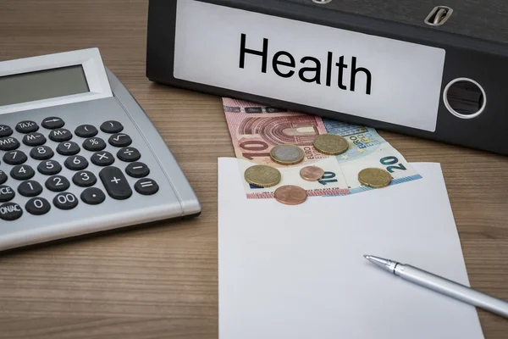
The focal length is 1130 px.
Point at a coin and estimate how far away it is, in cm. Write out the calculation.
Location: (330, 144)
Edge pixels: (314, 142), (348, 147)
Apparent span = sqrt((348 - 314)**2 + (147 - 142)**2) = 34 px
True span ~ 2.3 cm
Depth = focal length * true span / apparent span = 1130 * 2.3 / 34 = 76.4 cm
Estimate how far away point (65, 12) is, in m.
0.937
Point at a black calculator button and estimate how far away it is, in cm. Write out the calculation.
Location: (115, 183)
Edge pixels: (104, 168), (126, 198)
Apparent span = sqrt((126 - 104)**2 + (198 - 168)**2) = 37 px
True span ~ 2.3 cm
Depth = focal length * true span / apparent span = 1130 * 2.3 / 37 = 70.2 cm
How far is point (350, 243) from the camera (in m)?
0.685
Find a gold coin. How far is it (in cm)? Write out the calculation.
Location: (262, 175)
Edge pixels: (244, 174), (280, 177)
Apparent span = sqrt((280 - 244)**2 + (177 - 174)**2) = 36 px
True span ~ 2.4 cm
Depth = focal length * true span / apparent span = 1130 * 2.4 / 36 = 75.3 cm
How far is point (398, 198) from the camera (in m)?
0.718
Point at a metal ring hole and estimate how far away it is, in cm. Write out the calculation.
Location: (465, 98)
Edge pixels: (444, 87), (484, 108)
Apparent span = sqrt((484 - 444)**2 + (108 - 87)**2) = 45 px
True span ~ 3.0 cm
Depth = focal length * true span / apparent span = 1130 * 3.0 / 45 = 75.3 cm
